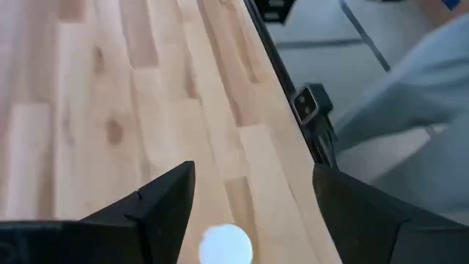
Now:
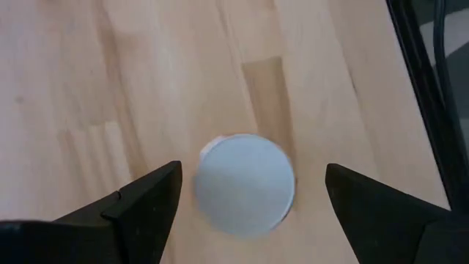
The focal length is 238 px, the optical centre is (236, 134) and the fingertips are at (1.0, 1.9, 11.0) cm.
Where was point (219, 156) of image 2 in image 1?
[213, 242]
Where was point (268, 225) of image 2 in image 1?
out of view
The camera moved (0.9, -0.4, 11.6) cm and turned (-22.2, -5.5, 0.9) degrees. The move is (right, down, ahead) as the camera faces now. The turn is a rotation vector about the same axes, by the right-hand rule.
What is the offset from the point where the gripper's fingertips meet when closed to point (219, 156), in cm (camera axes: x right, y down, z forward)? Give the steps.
In image 1: (213, 242)
Lens distortion: small
Corrected for the turn = (213, 242) rotated by (22.2, 5.5, -0.9) degrees = (238, 143)
Shift in x = 238 - 219 = 19 px
Pixels from centre = 238 - 236 = 2 px
Depth = (focal length * move right - pixels from centre * move ahead) / shift = (238 * 0.9 - 2 * 11.6) / 19 = (214.2 - 23.2) / 19 = 191 / 19 = 10.1 cm
Right of the camera = (x - centre x) * depth / focal length = (219 - 236) * 10.1 / 238 = -0.7 cm
Down from the camera = (y - centre y) * depth / focal length = (156 - 134) * 10.1 / 238 = 0.9 cm
From the fingertips = (right, down, depth) - fingertips = (-0.7, 0.9, 10.1) - (1.0, 1.9, 11.0) = (-1.7, -1.0, -0.9) cm
Between the fingers? maybe
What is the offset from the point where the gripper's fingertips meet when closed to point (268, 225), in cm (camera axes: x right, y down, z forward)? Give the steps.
In image 1: out of view, so can't triangulate
Estimated depth: about 10.5 cm
Right of the camera = (x - centre x) * depth / focal length = (268 - 236) * 10.5 / 238 = 1.4 cm
Down from the camera = (y - centre y) * depth / focal length = (225 - 134) * 10.5 / 238 = 4.0 cm
From the fingertips = (right, down, depth) - fingertips = (1.4, 4.0, 10.5) - (1.0, 1.9, 11.0) = (0.4, 2.1, -0.5) cm
Between the fingers? no
